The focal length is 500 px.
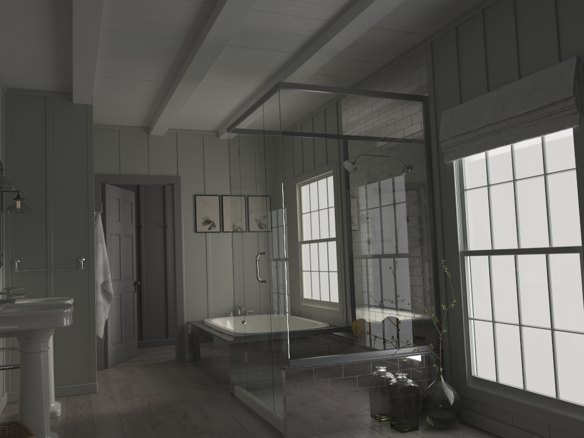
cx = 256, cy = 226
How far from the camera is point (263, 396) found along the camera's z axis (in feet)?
12.3

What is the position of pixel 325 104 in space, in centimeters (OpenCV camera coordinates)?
(48, -86, 354)

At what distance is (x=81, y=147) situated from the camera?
15.5ft

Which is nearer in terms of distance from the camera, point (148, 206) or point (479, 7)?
point (479, 7)

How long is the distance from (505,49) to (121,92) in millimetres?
3269

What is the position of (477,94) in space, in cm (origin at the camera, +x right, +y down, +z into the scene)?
(146, -88, 334)

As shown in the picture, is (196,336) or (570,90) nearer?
(570,90)

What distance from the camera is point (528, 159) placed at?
3017 mm

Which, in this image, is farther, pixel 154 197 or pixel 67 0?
pixel 154 197

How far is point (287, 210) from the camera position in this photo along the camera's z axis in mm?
3375

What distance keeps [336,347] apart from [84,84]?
2.95 m

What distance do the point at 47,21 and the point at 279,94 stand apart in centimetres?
161

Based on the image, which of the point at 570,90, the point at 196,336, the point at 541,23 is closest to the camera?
the point at 570,90

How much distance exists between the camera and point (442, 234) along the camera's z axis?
3656 millimetres

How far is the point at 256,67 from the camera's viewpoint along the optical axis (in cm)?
424

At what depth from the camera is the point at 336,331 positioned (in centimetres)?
343

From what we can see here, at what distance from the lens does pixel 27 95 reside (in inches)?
181

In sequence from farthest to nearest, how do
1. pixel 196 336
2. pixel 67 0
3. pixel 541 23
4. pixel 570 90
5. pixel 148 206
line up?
pixel 148 206 → pixel 196 336 → pixel 67 0 → pixel 541 23 → pixel 570 90

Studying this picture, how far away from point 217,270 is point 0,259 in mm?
2622

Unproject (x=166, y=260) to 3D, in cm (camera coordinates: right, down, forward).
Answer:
(-129, 49, 724)

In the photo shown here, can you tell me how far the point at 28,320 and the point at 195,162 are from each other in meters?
3.47

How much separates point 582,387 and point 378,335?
4.05 feet

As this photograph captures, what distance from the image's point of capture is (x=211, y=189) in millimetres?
6200
